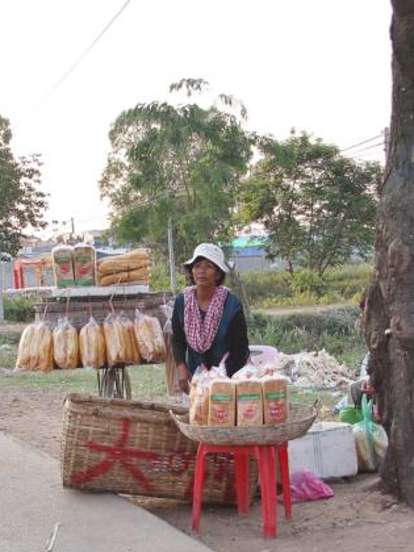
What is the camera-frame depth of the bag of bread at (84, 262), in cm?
689.1
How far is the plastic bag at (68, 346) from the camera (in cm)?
651.2
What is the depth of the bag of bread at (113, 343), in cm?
659.8
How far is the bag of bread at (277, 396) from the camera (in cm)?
501.6
